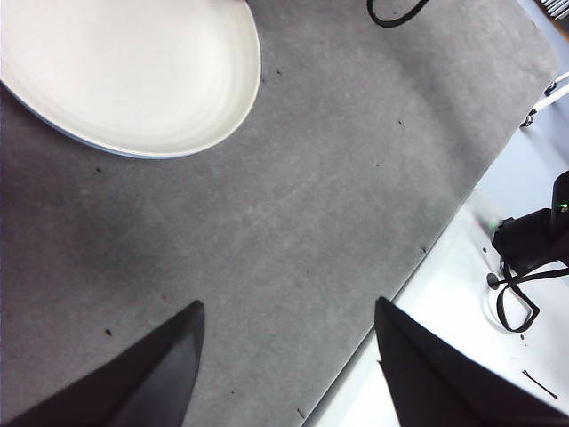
the white plate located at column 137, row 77 lateral side vs the fingertips = Left
the white plate approach depth from the gripper tips = 249 mm
